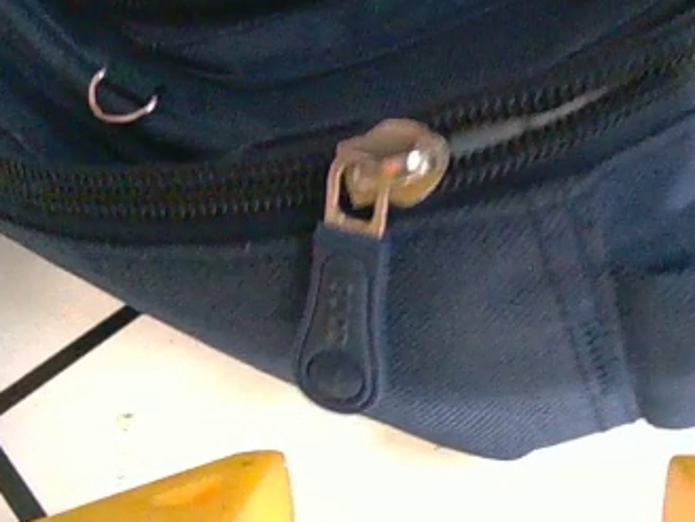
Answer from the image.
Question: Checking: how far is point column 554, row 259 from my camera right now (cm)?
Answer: It's 11.0 centimeters away.

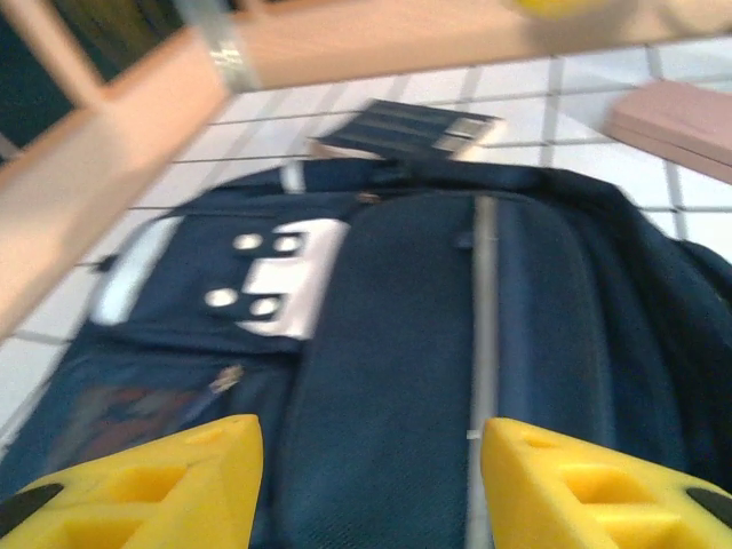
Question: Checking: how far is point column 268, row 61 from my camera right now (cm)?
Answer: It's 76.0 centimeters away.

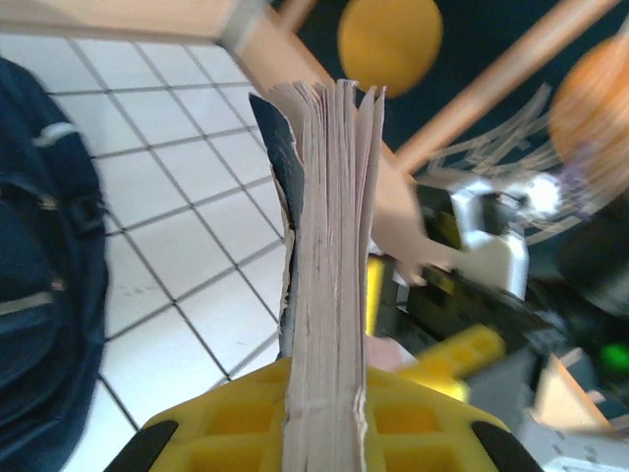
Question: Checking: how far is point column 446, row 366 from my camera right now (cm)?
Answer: It's 17.2 centimeters away.

